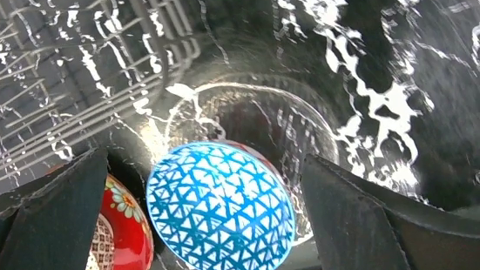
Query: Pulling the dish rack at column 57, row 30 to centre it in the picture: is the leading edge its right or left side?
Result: Right.
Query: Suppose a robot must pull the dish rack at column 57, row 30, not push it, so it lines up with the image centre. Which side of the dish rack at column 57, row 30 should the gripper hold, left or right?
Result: Right.
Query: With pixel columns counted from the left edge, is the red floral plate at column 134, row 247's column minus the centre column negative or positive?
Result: Negative.
